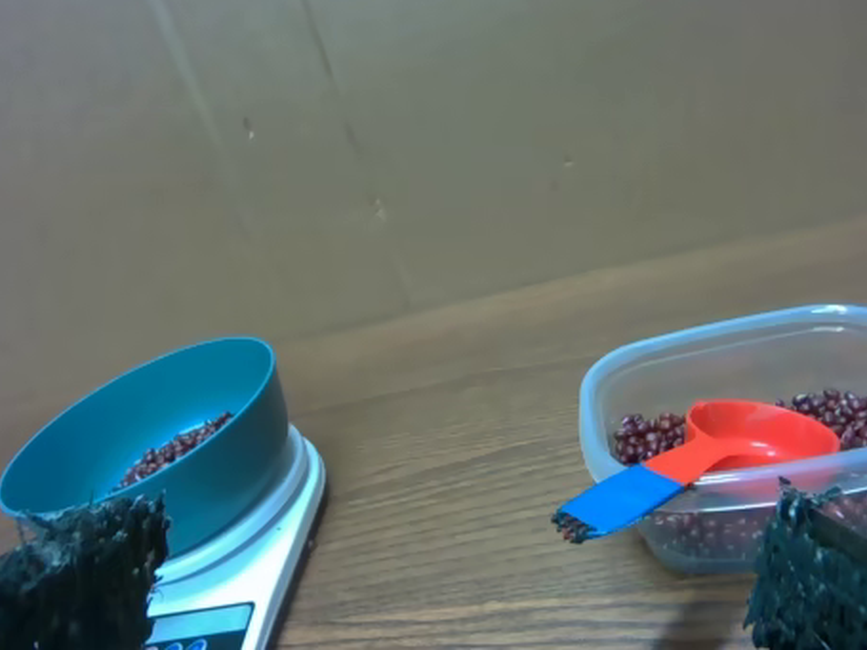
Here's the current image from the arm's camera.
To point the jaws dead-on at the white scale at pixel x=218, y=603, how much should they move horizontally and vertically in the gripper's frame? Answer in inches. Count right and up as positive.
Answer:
[-5.3, -8.4]
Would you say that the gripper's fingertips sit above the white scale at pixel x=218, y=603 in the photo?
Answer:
yes
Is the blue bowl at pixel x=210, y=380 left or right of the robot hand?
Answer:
left
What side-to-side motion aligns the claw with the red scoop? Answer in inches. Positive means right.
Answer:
5.6
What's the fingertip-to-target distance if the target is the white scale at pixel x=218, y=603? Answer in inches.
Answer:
11.7
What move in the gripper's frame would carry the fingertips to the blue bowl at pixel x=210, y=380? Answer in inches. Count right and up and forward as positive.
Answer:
[-7.4, -6.6, 12.4]
